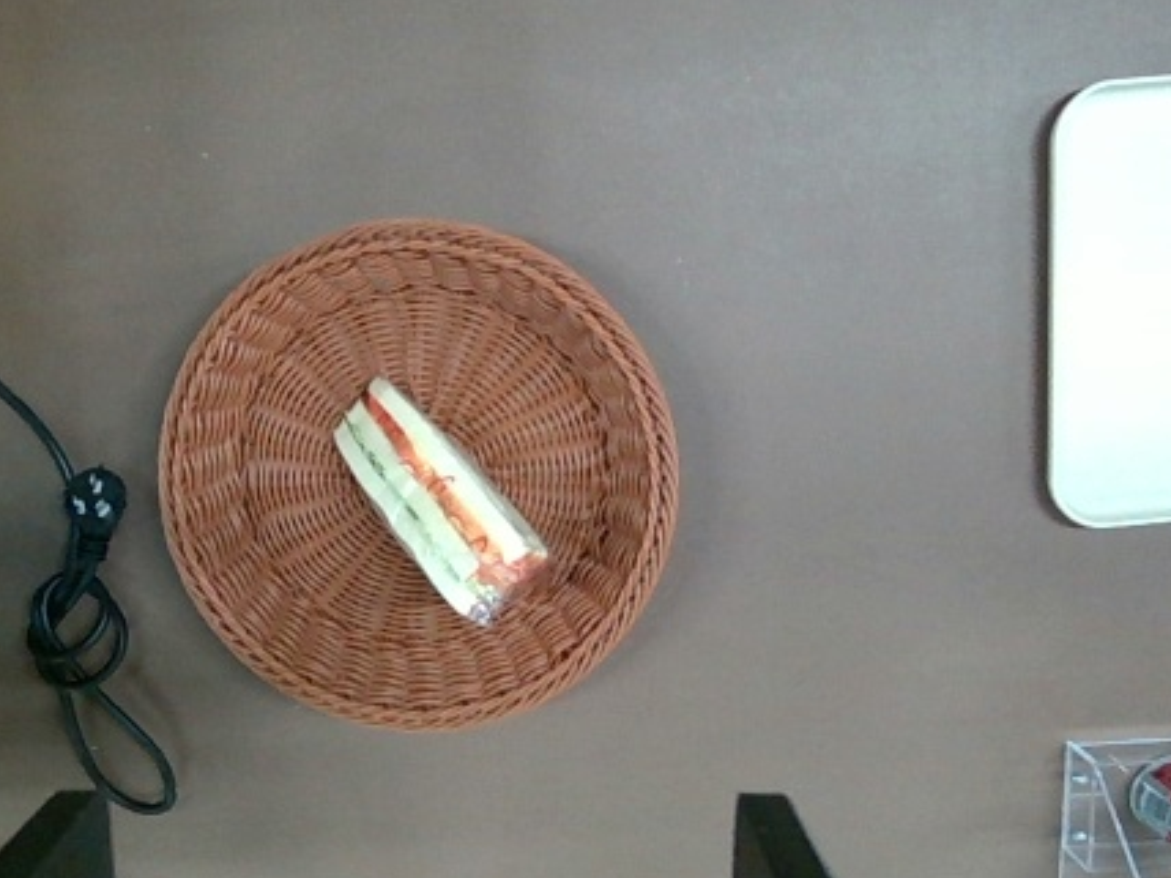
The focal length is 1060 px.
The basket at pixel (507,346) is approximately 0.29 m in width.
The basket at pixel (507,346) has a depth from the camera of 0.62 m.
